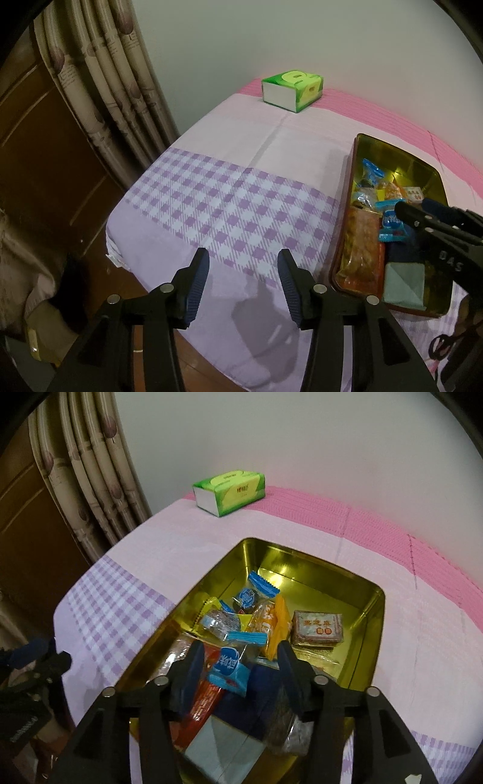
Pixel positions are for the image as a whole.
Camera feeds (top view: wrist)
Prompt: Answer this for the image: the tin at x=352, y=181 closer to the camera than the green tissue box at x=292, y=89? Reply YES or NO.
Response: YES

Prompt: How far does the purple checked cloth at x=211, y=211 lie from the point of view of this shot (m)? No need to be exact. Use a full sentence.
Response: Measured from the camera, the purple checked cloth at x=211, y=211 is 0.25 meters away.

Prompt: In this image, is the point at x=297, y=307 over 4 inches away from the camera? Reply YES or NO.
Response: NO

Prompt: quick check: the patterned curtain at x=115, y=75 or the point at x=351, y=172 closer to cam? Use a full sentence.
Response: Weighing the patterned curtain at x=115, y=75 against the point at x=351, y=172 for camera distance, the nearer is the point at x=351, y=172.

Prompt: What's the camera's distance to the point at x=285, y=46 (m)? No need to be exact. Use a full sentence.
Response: The depth of the point at x=285, y=46 is 0.40 meters.

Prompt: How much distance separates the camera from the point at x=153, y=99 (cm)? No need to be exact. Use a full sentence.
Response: Measured from the camera, the point at x=153, y=99 is 76 centimeters away.

